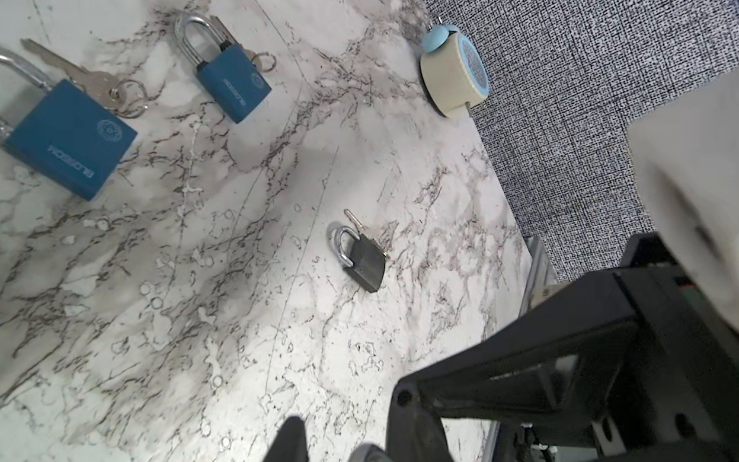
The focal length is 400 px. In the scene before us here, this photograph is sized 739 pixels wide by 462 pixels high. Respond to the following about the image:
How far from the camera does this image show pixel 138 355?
173 millimetres

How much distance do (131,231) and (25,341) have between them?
0.182ft

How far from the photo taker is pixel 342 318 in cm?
27.8

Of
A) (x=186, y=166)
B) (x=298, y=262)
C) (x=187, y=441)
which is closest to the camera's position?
(x=187, y=441)

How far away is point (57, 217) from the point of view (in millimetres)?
160

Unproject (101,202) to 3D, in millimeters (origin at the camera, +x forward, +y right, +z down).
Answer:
(174, -120, -12)

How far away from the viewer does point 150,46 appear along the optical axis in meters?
0.21

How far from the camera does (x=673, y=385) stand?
110 millimetres

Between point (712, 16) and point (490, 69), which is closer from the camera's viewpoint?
point (712, 16)

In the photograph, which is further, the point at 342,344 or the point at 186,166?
the point at 342,344

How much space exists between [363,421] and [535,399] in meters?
0.14

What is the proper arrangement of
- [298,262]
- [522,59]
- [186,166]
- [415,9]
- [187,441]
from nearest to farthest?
1. [187,441]
2. [186,166]
3. [298,262]
4. [415,9]
5. [522,59]

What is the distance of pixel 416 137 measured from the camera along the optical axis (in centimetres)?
42.7

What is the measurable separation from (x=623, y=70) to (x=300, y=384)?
22.25 inches

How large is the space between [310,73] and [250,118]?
83 mm

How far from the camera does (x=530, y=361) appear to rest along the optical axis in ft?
0.43

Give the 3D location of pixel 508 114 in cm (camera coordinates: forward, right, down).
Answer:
(62.5, 21.8, -17.2)

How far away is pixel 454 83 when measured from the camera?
0.45 metres

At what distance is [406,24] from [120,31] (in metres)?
0.36

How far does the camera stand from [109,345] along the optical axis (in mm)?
165

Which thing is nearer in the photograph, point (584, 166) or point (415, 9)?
point (415, 9)

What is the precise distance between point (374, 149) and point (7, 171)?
258mm

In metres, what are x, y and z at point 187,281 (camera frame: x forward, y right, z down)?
(0.197, -0.091, 0.023)
